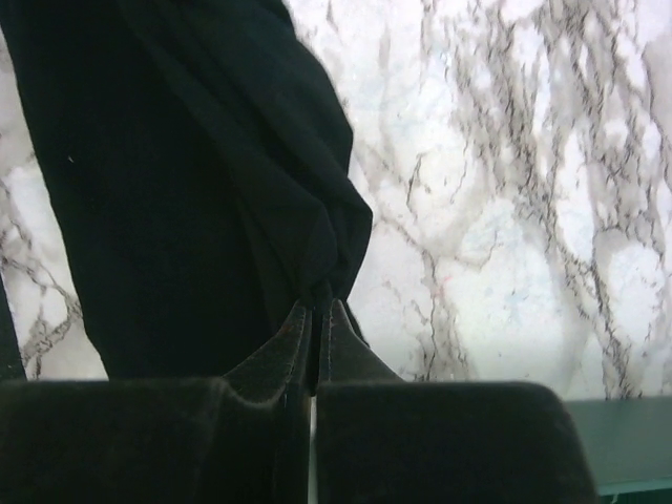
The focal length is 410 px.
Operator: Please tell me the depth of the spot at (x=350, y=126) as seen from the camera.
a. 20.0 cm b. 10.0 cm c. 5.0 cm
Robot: a. 20.0 cm
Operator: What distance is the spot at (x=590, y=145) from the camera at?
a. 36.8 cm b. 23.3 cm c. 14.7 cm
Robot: b. 23.3 cm
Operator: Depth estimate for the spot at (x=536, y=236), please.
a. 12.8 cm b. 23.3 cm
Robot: b. 23.3 cm
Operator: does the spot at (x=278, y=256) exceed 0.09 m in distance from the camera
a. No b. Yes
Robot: b. Yes
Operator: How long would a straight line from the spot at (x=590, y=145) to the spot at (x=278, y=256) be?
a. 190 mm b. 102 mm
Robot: a. 190 mm
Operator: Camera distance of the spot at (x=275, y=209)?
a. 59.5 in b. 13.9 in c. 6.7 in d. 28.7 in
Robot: c. 6.7 in
